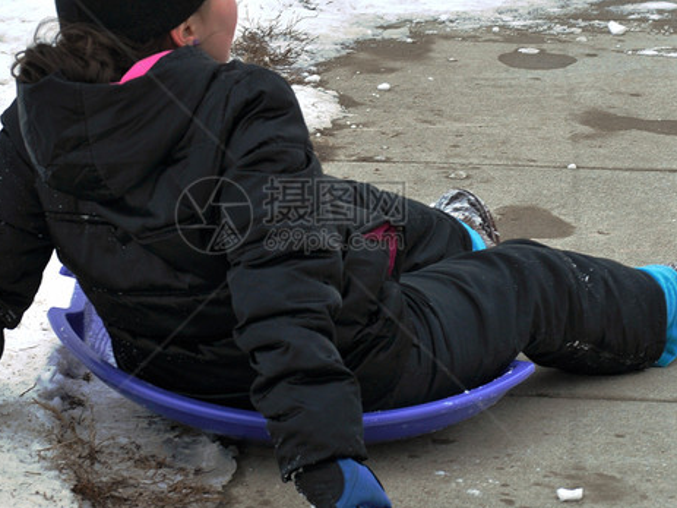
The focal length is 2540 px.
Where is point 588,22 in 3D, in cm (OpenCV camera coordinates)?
(118, -109, 1195)

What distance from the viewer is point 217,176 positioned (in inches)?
177

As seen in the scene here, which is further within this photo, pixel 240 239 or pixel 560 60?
pixel 560 60

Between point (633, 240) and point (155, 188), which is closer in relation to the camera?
point (155, 188)

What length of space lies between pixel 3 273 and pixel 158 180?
2.12 ft

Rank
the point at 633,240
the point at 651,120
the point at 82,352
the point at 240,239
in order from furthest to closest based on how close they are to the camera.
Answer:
the point at 651,120
the point at 633,240
the point at 82,352
the point at 240,239

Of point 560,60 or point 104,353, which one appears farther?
point 560,60

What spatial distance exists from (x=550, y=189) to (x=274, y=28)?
3334 mm

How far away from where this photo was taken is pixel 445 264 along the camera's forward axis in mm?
5619

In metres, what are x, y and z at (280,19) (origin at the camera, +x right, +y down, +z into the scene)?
(-0.27, -1.08, 11.65)

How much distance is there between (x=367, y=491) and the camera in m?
4.17

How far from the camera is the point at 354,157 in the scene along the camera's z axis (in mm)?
8811

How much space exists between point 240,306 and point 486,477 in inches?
34.4

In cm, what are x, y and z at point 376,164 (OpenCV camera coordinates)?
(13, -30, 866)

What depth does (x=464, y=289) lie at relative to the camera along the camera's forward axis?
5.36m

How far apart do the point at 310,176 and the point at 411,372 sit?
66 centimetres

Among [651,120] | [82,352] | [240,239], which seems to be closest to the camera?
[240,239]

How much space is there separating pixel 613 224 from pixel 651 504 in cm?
291

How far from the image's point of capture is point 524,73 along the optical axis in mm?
10615

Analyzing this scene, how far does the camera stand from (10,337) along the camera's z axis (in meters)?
6.14

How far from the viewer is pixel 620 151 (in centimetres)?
885

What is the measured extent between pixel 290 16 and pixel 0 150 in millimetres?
6997

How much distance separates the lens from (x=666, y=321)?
5799mm
